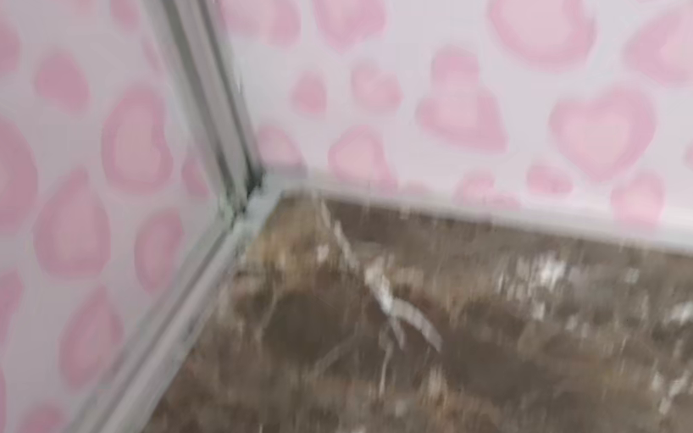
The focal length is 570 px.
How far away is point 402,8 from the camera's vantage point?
393 millimetres

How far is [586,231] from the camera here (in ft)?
1.292

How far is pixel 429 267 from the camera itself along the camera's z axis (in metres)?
0.391

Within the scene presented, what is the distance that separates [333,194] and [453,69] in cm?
13.0

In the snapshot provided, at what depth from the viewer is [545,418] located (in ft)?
0.977

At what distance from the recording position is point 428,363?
336 mm

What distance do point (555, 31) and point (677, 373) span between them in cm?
21.5

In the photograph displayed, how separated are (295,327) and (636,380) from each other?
0.700ft

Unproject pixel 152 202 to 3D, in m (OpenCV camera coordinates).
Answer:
(-0.132, -0.007, 0.446)

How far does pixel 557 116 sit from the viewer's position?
0.393 m

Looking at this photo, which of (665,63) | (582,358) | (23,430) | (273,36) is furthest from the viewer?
(273,36)

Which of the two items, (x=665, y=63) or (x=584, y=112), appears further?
(x=584, y=112)

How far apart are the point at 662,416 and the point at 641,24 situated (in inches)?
8.77

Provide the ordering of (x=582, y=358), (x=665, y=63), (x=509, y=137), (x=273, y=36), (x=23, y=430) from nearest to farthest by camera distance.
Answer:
(x=582, y=358) → (x=665, y=63) → (x=23, y=430) → (x=509, y=137) → (x=273, y=36)

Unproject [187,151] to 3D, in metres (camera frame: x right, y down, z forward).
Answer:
(-0.114, -0.044, 0.473)

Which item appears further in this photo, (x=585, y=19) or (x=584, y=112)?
(x=584, y=112)

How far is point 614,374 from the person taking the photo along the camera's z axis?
0.308 m

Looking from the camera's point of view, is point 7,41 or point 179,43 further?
point 179,43

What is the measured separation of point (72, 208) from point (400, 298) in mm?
205

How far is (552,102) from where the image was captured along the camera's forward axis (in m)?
0.388

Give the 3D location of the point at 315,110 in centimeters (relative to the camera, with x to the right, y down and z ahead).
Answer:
(-1.9, -7.6, 47.2)

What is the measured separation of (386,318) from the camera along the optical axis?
36.5cm

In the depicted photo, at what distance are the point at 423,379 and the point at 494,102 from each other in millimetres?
193
